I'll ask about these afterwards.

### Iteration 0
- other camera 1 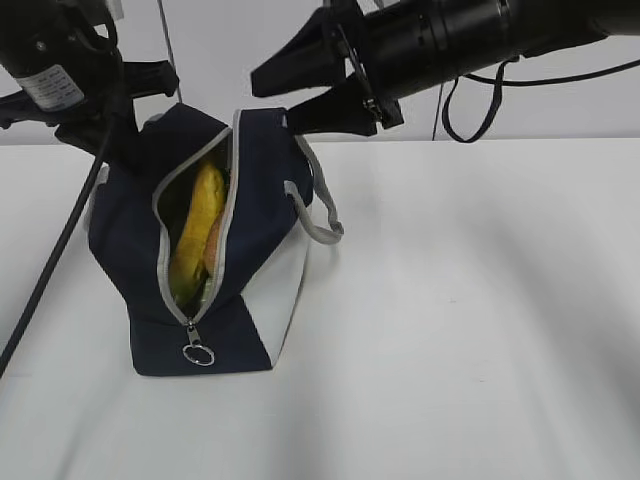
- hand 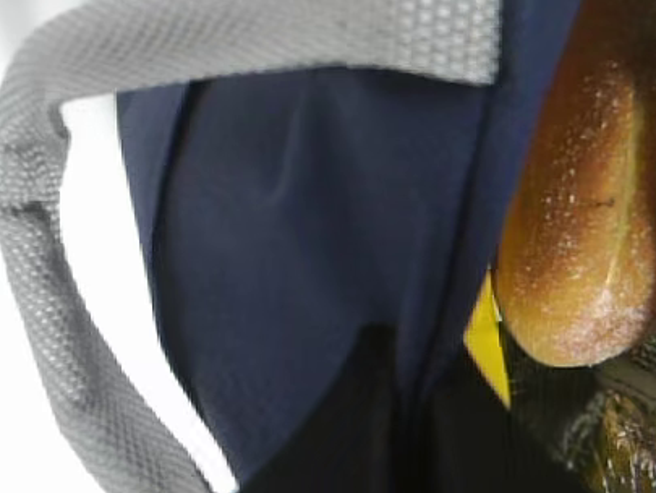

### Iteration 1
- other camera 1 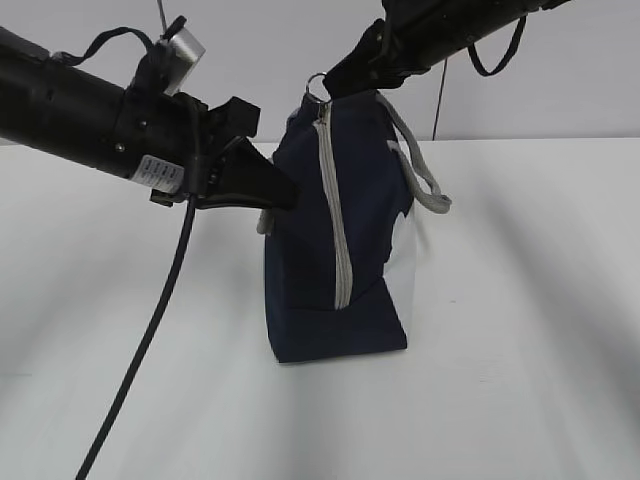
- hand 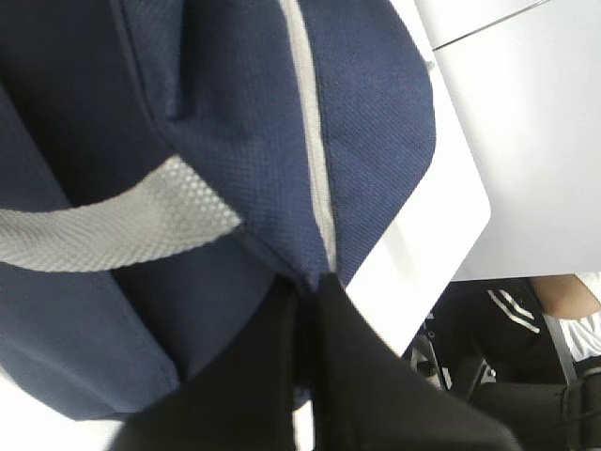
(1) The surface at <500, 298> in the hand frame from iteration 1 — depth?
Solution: I'd say 923 millimeters.

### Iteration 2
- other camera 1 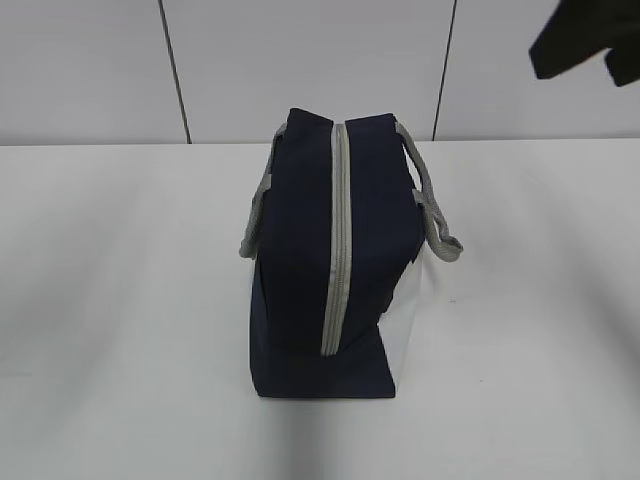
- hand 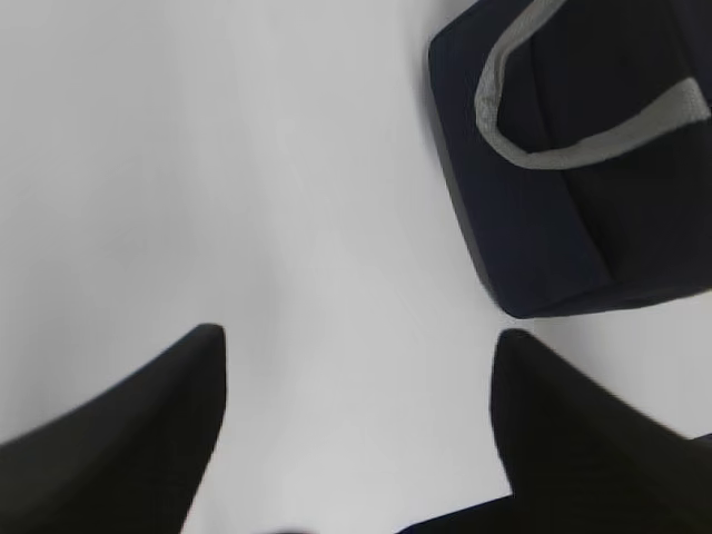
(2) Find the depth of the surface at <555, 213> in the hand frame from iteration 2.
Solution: It's about 348 millimeters away.
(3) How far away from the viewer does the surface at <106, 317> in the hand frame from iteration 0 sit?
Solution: Approximately 336 millimeters.
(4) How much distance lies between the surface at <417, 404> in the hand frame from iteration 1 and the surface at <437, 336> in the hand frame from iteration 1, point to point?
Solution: approx 1108 millimeters
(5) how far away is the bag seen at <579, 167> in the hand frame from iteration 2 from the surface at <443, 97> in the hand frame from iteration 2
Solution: My estimate is 148 millimeters.
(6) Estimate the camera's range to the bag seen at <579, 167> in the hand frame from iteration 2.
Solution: Roughly 323 millimeters from the viewpoint.
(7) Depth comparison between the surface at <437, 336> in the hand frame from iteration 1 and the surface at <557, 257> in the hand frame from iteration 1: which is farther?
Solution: The surface at <437, 336> in the hand frame from iteration 1 is further away.
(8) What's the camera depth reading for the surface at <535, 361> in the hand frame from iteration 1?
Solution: Approximately 902 millimeters.
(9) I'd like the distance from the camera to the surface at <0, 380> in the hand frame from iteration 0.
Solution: The depth is 336 millimeters.
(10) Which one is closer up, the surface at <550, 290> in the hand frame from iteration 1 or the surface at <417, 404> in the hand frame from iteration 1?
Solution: Should be the surface at <417, 404> in the hand frame from iteration 1.
